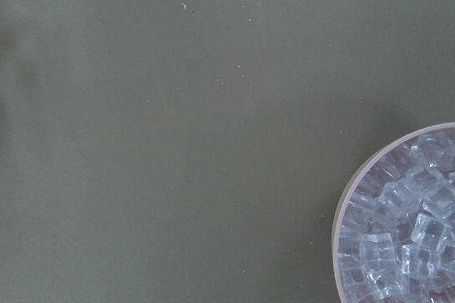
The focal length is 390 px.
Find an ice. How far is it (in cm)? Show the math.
Position in the image: (430, 231)
Endpoints: (414, 227), (444, 238)
Span in pixels = √((444 - 414)² + (238 - 227)²) = 32 px
Actual span ≈ 2.5 cm
Distance = focal length · actual span / span in pixels = 390 · 2.5 / 32 = 30.5 cm
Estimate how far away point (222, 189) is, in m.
0.384
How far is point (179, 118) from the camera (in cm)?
39.1
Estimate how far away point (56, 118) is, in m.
0.397
